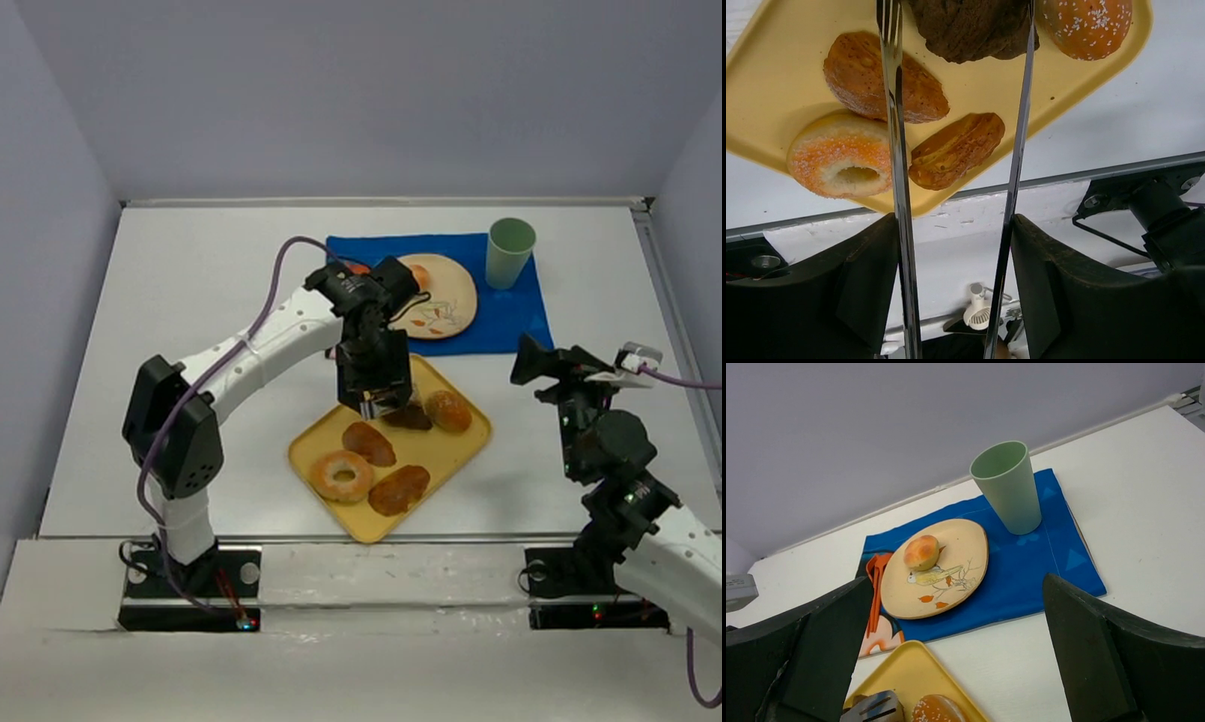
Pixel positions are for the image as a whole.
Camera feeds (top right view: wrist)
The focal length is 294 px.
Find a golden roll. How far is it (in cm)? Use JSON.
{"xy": [954, 150], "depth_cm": 26.7}
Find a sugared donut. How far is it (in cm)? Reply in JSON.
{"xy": [838, 153], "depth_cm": 22.2}
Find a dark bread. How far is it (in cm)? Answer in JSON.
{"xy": [966, 26], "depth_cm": 16.5}
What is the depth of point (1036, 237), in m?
0.106
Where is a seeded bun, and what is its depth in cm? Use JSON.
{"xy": [1085, 22], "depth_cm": 18.0}
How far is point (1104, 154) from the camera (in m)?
0.366
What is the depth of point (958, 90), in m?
0.246
